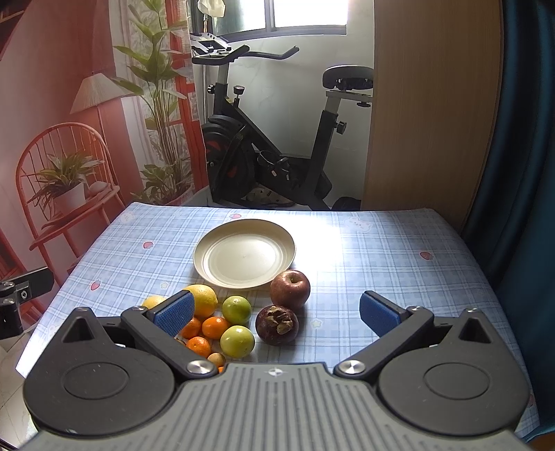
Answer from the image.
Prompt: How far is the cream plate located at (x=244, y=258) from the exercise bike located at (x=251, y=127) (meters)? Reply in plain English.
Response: My estimate is 0.824 meters.

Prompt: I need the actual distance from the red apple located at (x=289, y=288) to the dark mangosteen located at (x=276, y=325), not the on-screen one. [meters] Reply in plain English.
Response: About 0.062 meters, straight-line.

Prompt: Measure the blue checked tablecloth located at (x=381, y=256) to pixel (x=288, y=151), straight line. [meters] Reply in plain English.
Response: The distance is about 1.049 meters.

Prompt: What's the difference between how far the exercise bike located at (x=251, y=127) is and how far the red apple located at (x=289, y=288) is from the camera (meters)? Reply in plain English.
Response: I'd say 0.762 meters.

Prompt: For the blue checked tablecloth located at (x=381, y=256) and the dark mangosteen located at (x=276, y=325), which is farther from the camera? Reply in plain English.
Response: Farther: the blue checked tablecloth

